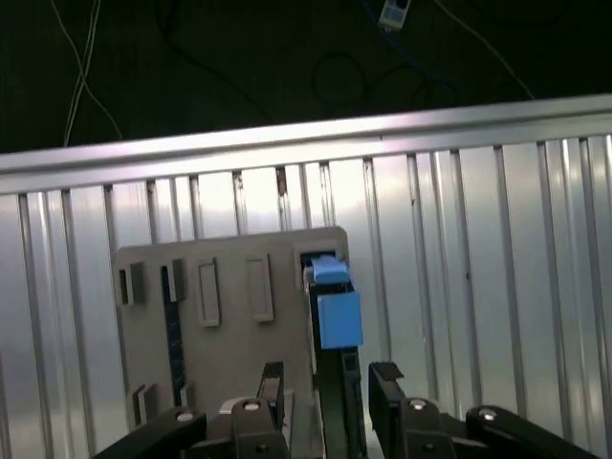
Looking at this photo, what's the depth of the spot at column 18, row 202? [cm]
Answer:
34.7 centimeters
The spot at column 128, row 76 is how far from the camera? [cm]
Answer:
117.9 centimeters
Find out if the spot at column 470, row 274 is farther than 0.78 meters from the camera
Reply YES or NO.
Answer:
NO
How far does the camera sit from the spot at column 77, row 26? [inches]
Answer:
46.5 inches
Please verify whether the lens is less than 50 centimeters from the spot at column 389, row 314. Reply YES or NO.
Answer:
YES
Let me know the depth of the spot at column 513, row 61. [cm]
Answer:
117.4 centimeters
